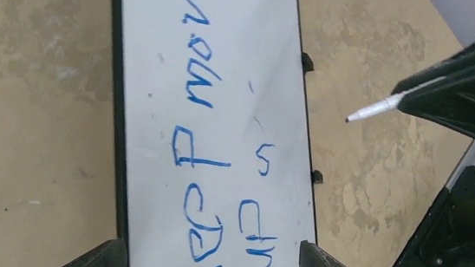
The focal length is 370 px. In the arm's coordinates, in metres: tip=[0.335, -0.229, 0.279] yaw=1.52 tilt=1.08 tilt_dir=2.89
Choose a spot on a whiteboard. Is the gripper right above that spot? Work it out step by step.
Whiteboard: at (215, 223)
Spot straight below the gripper: (163, 254)
Error right in the picture: about 0.045 m
Error up in the picture: about 0.024 m
Picture right, in the arm's axes = (cos(yaw), sin(yaw)) = (cos(1.52), sin(1.52)) = (0.051, 0.999)
Picture up, in the arm's axes = (-sin(yaw), cos(yaw)) = (-0.999, 0.051)
Move = error right * picture right + error up * picture up = 0.045 * (0.051, 0.999) + 0.024 * (-0.999, 0.051) = (-0.022, 0.046) m
New position = tip + move = (0.335, -0.229) + (-0.022, 0.046) = (0.313, -0.183) m
Length of the move = sqrt((-0.022)^2 + 0.046^2) = 0.051 m
Lined up (within 0.02 m)? 0.051 >= 0.02, so no
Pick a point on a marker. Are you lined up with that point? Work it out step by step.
Marker: at (386, 106)
Spot straight below the gripper: (163, 254)
Error right in the picture: about 0.146 m
Error up in the picture: about 0.105 m
Picture right, in the arm's axes = (cos(yaw), sin(yaw)) = (cos(1.52), sin(1.52)) = (0.051, 0.999)
Picture up, in the arm's axes = (-sin(yaw), cos(yaw)) = (-0.999, 0.051)
Move = error right * picture right + error up * picture up = 0.146 * (0.051, 0.999) + 0.105 * (-0.999, 0.051) = (-0.097, 0.151) m
New position = tip + move = (0.335, -0.229) + (-0.097, 0.151) = (0.238, -0.078) m
Length of the move = sqrt((-0.097)^2 + 0.151^2) = 0.179 m
Lined up (within 0.02 m)? 0.179 >= 0.02, so no
